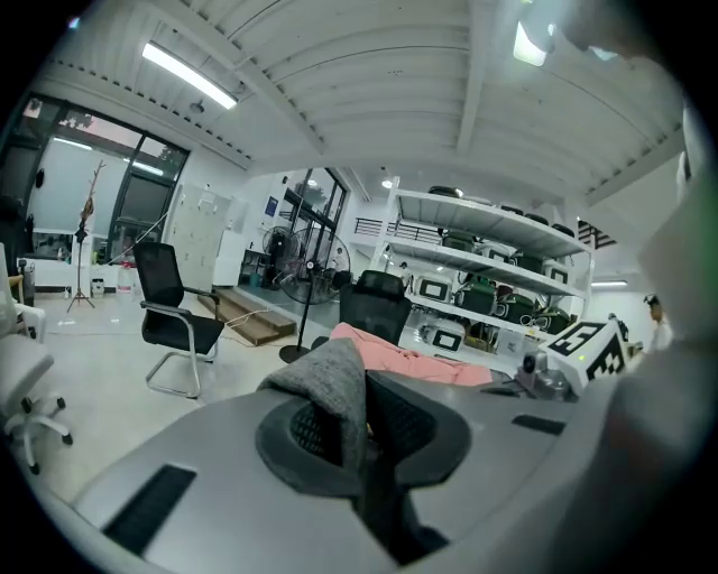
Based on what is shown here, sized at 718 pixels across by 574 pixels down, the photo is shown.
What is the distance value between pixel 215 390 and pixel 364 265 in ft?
24.306

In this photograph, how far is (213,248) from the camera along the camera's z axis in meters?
2.460

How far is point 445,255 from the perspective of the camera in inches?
50.19

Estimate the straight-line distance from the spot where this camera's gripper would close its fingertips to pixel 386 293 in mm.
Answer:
1114

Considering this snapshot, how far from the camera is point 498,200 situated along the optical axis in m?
3.327

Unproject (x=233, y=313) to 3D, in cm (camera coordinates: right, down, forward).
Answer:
(-185.6, 41.0, 219.2)

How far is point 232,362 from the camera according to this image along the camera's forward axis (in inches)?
53.74

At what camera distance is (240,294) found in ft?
9.297

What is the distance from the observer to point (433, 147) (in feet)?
5.522

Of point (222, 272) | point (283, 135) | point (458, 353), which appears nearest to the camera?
point (458, 353)

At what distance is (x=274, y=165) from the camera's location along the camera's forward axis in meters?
2.659

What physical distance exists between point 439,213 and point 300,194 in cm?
495.5

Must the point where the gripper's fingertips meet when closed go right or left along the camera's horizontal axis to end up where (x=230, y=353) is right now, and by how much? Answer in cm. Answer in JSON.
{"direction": "left", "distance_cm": 135.1}

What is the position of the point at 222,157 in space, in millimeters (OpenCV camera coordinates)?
(-2626, -2506, 2277)

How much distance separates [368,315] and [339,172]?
650.0 centimetres

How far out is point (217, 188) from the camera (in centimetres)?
245.1

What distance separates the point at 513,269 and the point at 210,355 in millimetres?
2733

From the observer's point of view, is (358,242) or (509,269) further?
(358,242)

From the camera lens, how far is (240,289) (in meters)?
2.913

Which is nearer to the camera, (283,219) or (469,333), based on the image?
(469,333)

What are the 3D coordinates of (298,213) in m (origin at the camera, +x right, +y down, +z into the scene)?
(-1.958, -2.416, 5.209)

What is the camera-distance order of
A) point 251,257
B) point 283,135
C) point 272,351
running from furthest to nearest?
point 251,257, point 283,135, point 272,351

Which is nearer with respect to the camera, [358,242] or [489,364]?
[489,364]

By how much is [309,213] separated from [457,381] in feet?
20.681

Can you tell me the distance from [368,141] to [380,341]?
2.606 m

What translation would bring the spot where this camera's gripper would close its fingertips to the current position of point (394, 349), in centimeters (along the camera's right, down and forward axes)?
(13.6, 19.8, 53.0)

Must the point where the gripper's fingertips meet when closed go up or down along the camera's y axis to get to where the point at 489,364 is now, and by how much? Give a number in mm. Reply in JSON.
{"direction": "down", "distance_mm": 616}
